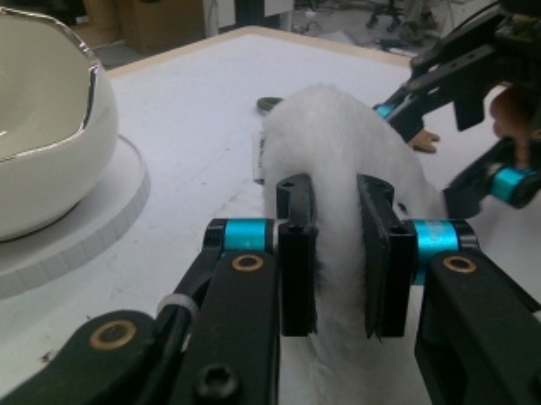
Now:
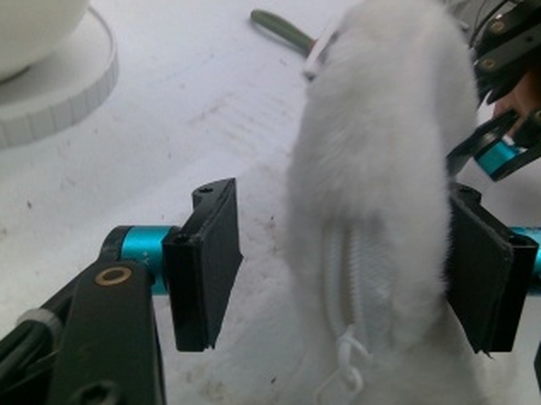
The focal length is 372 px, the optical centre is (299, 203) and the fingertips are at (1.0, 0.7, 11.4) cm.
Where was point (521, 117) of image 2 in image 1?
[519, 141]
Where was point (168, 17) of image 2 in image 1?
[186, 125]
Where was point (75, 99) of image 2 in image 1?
[117, 218]
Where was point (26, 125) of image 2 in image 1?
[80, 249]
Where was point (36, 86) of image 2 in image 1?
[85, 215]
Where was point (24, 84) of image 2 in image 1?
[75, 217]
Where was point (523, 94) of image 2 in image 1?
[507, 126]
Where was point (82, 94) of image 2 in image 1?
[122, 213]
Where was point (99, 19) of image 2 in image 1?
[129, 144]
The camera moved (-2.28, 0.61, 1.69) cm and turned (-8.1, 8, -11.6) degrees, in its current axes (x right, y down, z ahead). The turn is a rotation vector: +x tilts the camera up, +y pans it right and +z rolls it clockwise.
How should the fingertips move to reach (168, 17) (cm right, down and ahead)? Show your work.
Match in image 1: (186, 125)
Lens distortion: small, but the parallax is too slight for a reliable depth
Depth ≈ 28.7 cm
Right of the camera = (x - centre x) × depth / focal length = (168 - 299) × 28.7 / 372 = -10.1 cm
Down from the camera = (y - centre y) × depth / focal length = (17 - 203) × 28.7 / 372 = -14.3 cm
Offset = (right, down, depth) - fingertips = (-10.1, -14.3, 28.7) - (1.0, 0.7, 11.4) = (-11.1, -15.0, 17.3) cm
Would the fingertips close on that exact spot? no
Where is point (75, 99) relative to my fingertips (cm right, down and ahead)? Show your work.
Match in image 1: (117, 218)
Lens distortion: small
Without the rotation = (117, 218) rotated by (8.1, -8, 11.6) degrees = (51, 118)
Parallax in x = 51 - 75 = -24 px
Pixels from centre = 51 - 299 = -248 px
Depth = (focal length × move right - pixels from centre × move ahead) / parallax = (372 × (-2.28) - (-248) × 1.69) / (-24) = (-848.16 - (-419.12)) / (-24) = -429.04 / (-24) = 17.9 cm
Right of the camera = (x - centre x) × depth / focal length = (75 - 299) × 17.9 / 372 = -10.8 cm
Down from the camera = (y - centre y) × depth / focal length = (99 - 203) × 17.9 / 372 = -5.0 cm
Offset = (right, down, depth) - fingertips = (-10.8, -5.0, 17.9) - (1.0, 0.7, 11.4) = (-11.8, -5.7, 6.5) cm
Would the fingertips close on that exact spot? no
